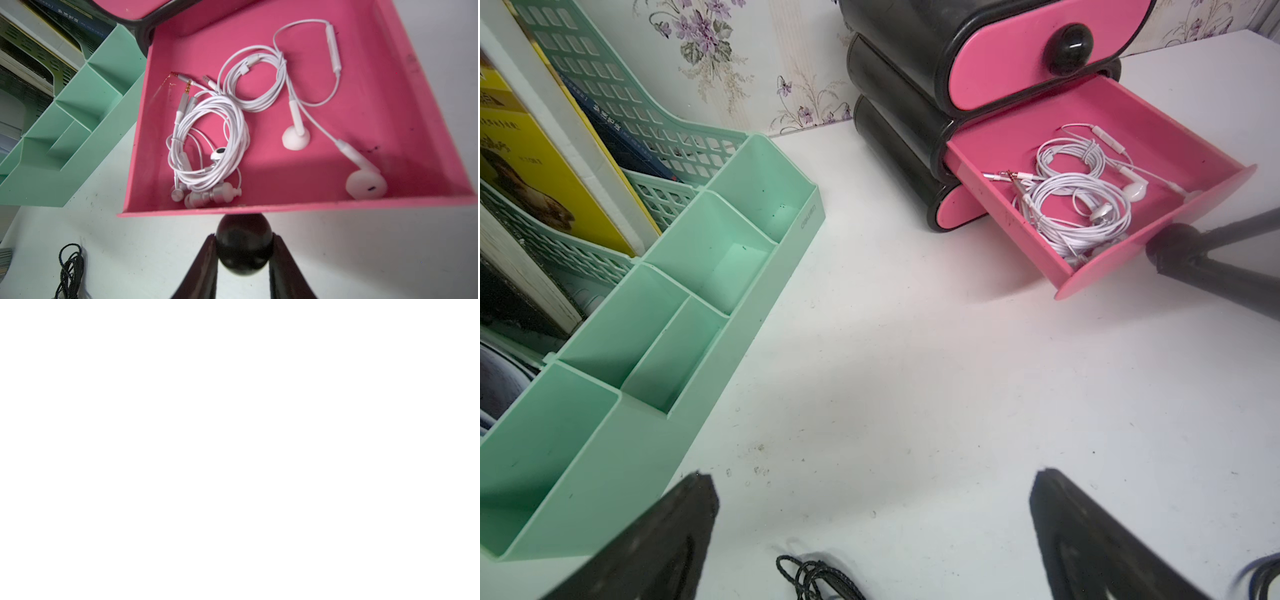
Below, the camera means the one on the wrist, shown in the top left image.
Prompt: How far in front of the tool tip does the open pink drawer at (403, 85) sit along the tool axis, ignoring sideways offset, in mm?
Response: 18 mm

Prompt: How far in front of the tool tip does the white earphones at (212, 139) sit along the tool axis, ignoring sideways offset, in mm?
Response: 67 mm

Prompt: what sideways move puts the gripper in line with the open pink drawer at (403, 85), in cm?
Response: right: 7.4 cm

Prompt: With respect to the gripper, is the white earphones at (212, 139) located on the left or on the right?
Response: left

